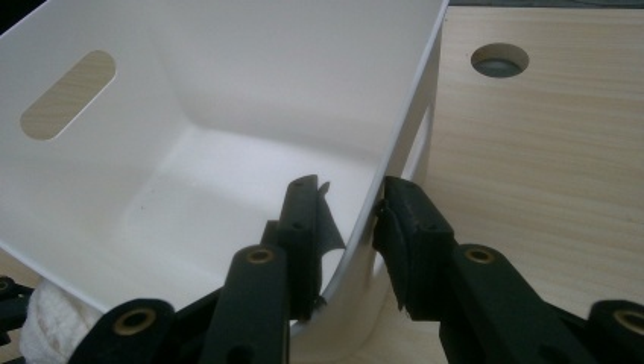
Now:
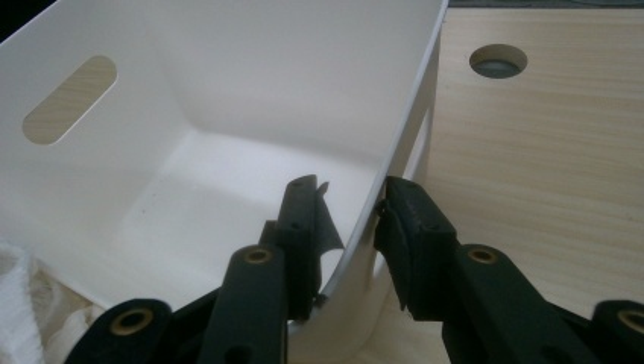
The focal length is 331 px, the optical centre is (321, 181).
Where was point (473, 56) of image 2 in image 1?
[474, 55]
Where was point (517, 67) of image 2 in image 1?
[518, 66]
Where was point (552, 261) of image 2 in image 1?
[550, 261]
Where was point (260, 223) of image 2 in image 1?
[261, 223]
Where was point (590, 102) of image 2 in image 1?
[590, 102]
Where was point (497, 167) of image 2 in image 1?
[497, 167]
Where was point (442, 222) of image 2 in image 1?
[444, 224]
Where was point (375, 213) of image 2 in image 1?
[374, 213]
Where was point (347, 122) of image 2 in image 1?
[347, 120]
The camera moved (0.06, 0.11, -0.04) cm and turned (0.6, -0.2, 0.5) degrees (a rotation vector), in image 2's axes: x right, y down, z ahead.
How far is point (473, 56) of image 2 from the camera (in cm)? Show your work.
Same point in image 1: (474, 55)
Lens distortion: small
With the camera's turn undone = (474, 55) rotated by (-0.6, 0.2, -0.5) degrees = (474, 57)
Disparity in x = 474 - 473 = 1 px, too small to triangulate
Estimated depth ≈ 32.2 cm
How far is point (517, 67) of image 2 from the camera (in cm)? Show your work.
Same point in image 1: (518, 66)
Lens distortion: small
With the camera's turn undone = (518, 66) rotated by (-0.6, 0.2, -0.5) degrees = (518, 68)
Disparity in x = 518 - 517 = 1 px, too small to triangulate
Estimated depth ≈ 31.3 cm
